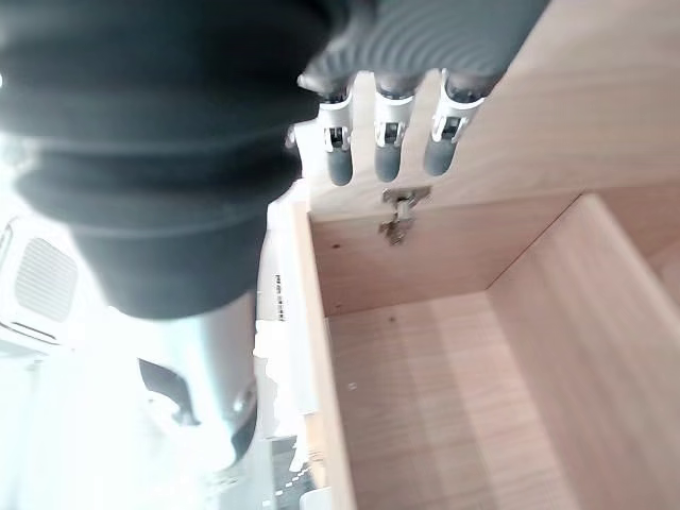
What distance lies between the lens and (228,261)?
84 millimetres

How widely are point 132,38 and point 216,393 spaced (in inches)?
4.18

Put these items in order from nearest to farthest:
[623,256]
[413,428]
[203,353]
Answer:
[203,353] < [623,256] < [413,428]

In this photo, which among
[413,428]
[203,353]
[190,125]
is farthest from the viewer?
[413,428]

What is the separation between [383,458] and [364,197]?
1.180ft

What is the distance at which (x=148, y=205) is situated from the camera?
6.1 cm

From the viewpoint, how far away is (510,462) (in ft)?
1.50

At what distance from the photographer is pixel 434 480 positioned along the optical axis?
0.45 m

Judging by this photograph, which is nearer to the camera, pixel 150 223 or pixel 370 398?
pixel 150 223

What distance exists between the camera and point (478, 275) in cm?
51.4

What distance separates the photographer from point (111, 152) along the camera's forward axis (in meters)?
0.05

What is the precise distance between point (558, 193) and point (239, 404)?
38.9 centimetres

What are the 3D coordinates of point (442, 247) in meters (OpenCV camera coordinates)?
(0.146, -0.030, 0.414)

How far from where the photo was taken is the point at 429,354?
1.714 feet

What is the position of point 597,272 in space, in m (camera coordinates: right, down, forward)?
(0.292, 0.001, 0.359)

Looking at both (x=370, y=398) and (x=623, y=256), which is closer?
(x=623, y=256)

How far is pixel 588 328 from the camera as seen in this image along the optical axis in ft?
1.24

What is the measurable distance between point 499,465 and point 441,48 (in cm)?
53.3

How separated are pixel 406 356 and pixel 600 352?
0.24 metres

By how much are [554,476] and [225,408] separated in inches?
20.53

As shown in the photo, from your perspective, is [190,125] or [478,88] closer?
[190,125]

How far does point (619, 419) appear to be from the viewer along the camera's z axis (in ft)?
1.14

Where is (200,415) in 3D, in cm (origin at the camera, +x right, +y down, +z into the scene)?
(-4.6, 5.4, 12.6)
